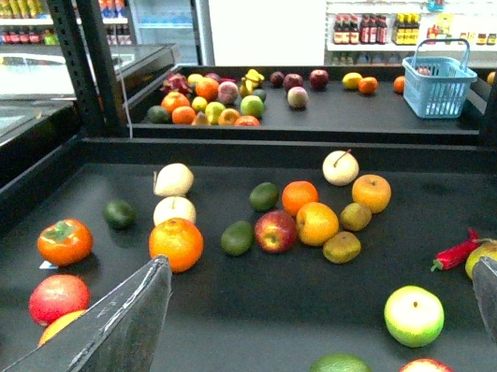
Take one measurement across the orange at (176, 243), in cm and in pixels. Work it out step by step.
Real span: about 9.4 cm
Edges: (154, 228), (198, 258)
Span in pixels = sqrt((198 - 154)^2 + (258 - 228)^2) = 53 px
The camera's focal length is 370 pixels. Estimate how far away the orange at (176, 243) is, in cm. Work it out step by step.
Depth = focal length * real span / span in pixels = 370 * 9.4 / 53 = 65.6 cm
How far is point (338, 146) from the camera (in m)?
1.00
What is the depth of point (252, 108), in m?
1.36
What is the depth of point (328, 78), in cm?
170.4
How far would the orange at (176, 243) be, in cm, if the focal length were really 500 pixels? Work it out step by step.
Depth = focal length * real span / span in pixels = 500 * 9.4 / 53 = 88.7 cm
